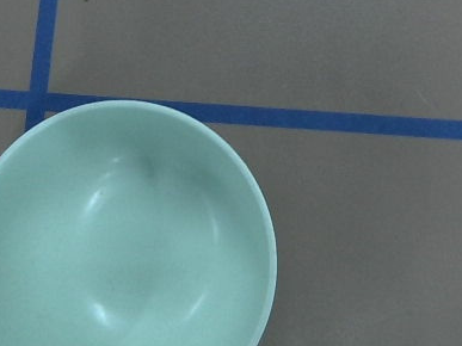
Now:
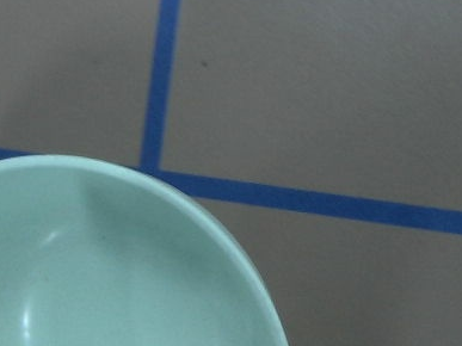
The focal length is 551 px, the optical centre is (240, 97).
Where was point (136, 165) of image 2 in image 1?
[27, 90]
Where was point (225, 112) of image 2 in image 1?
[104, 40]
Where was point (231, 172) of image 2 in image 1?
[111, 90]
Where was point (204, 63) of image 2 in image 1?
out of view
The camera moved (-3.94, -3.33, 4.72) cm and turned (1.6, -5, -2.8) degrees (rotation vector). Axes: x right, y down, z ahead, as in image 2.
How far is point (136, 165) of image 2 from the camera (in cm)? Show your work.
In image 1: (27, 90)
Lens distortion: small
Without the rotation = (27, 90) rotated by (-1.6, 5, 2.8) degrees = (81, 96)
Disparity in y = 96 − 165 = -69 px
Pixels from centre = 96 − 97 = -1 px
Depth = (focal length × move down − pixels from centre × move ahead) ÷ disparity = (551 × (-3.33) − (-1) × 4.72) ÷ (-69) = (-1834.83 − (-4.72)) ÷ (-69) = -1830.11 ÷ (-69) = 26.5 cm
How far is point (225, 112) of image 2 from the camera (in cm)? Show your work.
In image 1: (104, 40)
Lens distortion: small
Without the rotation = (104, 40) rotated by (-1.6, 5, 2.8) degrees = (157, 51)
Disparity in x = 157 − 225 = -68 px
Pixels from centre = 157 − 240 = -83 px
Depth = (focal length × move right − pixels from centre × move ahead) ÷ disparity = (551 × (-3.94) − (-83) × 4.72) ÷ (-68) = (-2170.94 − (-391.76)) ÷ (-68) = -1779.18 ÷ (-68) = 26.2 cm
